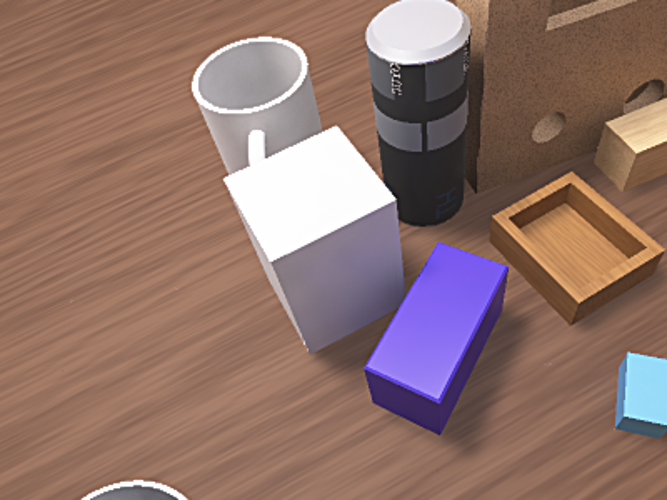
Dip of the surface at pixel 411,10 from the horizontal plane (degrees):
0 deg
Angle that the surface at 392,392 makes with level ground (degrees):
90 deg
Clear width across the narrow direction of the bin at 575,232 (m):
0.048 m
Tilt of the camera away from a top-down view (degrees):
38 deg
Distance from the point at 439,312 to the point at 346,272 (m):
0.053 m
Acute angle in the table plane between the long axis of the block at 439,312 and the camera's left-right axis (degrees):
59 deg
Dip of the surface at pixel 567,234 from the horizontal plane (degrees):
0 deg
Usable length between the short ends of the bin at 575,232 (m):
0.062 m
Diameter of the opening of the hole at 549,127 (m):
0.023 m
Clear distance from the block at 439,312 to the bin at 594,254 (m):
0.026 m
